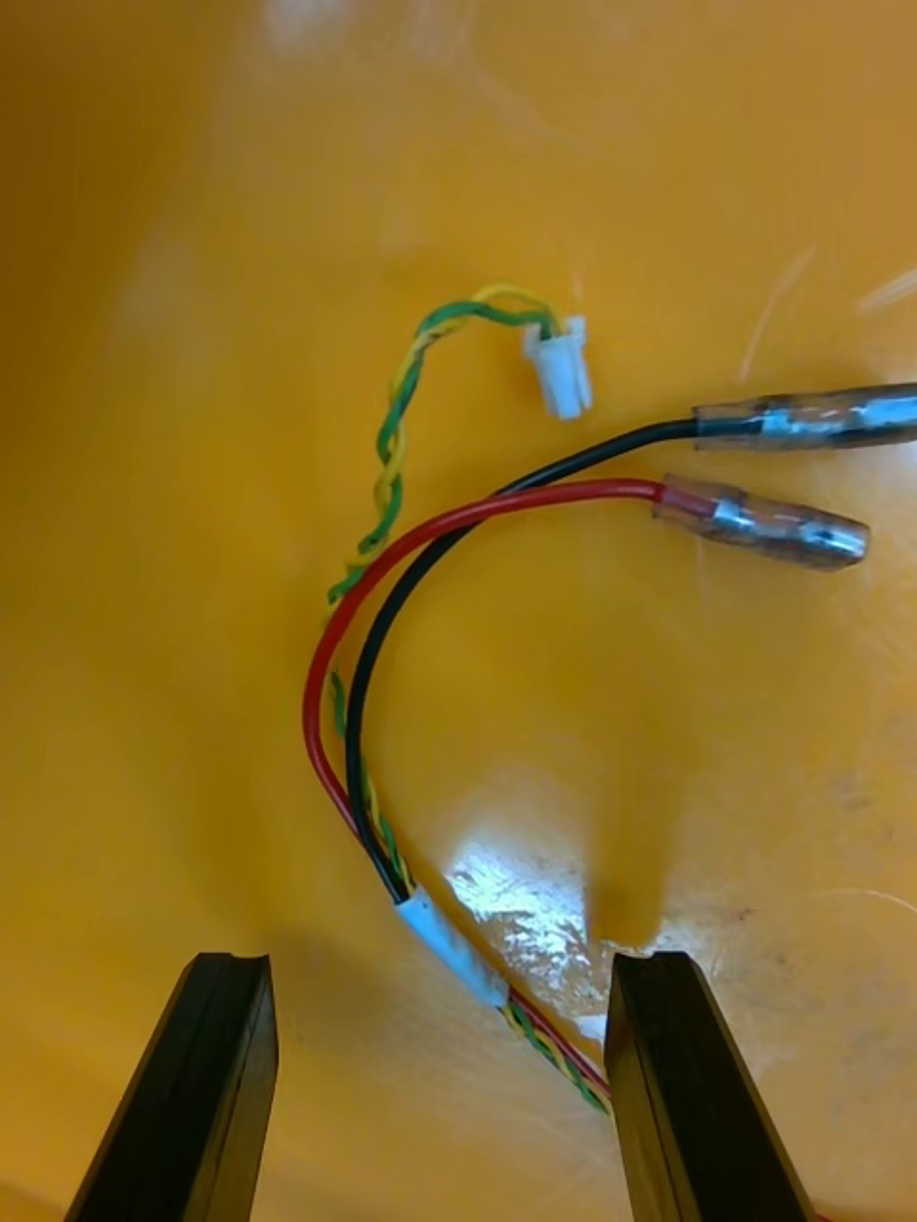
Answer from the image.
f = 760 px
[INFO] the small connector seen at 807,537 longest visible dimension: 0.02 meters
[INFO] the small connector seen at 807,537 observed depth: 0.08 meters
